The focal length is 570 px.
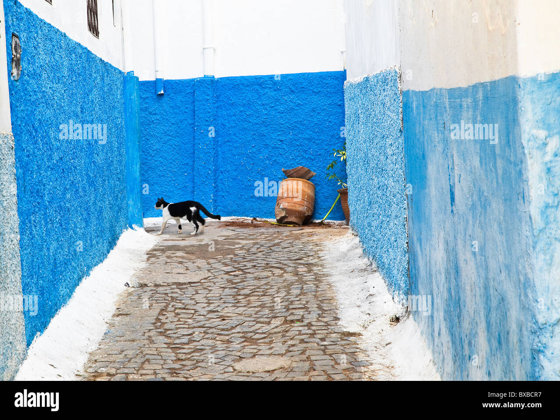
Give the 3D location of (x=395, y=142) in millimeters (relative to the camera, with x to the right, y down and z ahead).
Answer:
(1020, -597, 5043)

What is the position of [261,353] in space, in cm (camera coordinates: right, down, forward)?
(-14, 110, 439)

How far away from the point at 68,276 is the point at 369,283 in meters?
2.94

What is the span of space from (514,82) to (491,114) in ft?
0.86

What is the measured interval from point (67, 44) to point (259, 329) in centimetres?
331

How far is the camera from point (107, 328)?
16.6ft

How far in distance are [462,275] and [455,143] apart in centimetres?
71

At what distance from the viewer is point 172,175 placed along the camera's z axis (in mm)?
11227

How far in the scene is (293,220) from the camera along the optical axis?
34.0 feet

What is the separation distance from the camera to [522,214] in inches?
84.5

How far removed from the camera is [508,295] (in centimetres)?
230

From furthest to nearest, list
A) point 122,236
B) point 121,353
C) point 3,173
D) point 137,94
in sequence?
point 137,94 → point 122,236 → point 121,353 → point 3,173

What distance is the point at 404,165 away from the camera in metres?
4.75

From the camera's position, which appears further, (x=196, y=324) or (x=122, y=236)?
(x=122, y=236)

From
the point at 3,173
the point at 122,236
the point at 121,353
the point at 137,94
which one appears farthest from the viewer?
the point at 137,94

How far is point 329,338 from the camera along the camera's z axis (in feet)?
15.4

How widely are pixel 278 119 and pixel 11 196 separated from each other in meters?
7.58

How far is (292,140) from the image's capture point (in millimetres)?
10962

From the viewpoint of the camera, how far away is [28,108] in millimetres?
4337

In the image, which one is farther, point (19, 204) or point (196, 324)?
point (196, 324)

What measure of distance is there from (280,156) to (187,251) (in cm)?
358

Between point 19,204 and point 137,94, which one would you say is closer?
point 19,204

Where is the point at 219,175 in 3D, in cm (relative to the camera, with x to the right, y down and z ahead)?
(-117, -67, 1117)
